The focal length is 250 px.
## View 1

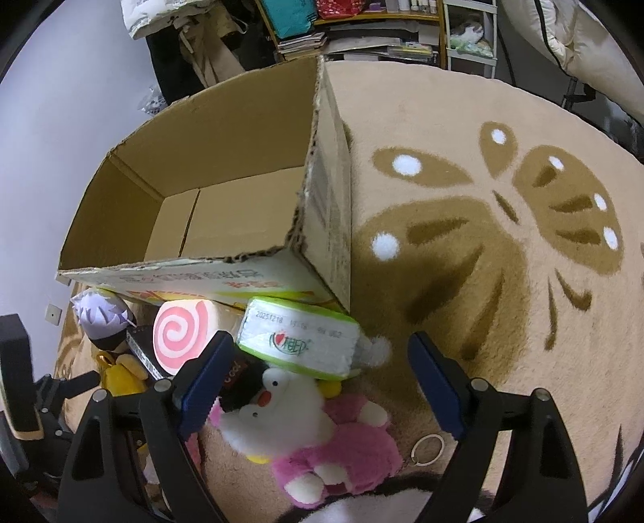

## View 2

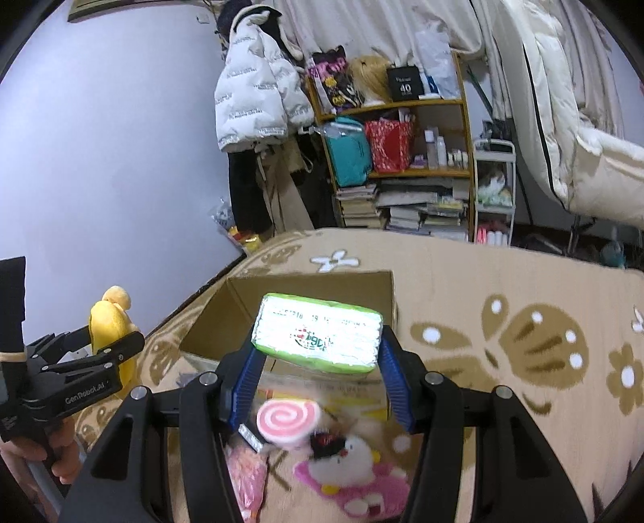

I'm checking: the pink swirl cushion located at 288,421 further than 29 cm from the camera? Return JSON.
{"result": false}

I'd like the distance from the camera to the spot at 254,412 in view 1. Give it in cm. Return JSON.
{"result_cm": 10.4}

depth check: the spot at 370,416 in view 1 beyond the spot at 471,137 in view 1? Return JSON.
{"result": false}

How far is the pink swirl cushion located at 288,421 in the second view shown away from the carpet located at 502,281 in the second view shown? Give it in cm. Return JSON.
{"result_cm": 40.9}

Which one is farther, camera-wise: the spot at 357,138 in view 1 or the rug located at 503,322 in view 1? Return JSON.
{"result": "spot at 357,138 in view 1"}

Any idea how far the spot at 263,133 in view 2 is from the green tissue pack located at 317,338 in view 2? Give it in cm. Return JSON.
{"result_cm": 96.0}

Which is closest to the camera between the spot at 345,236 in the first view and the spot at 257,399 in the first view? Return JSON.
{"result": "spot at 257,399 in the first view"}

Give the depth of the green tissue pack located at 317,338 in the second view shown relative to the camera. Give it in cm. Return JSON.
{"result_cm": 10.0}

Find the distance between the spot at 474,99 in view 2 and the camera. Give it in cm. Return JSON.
{"result_cm": 84.4}

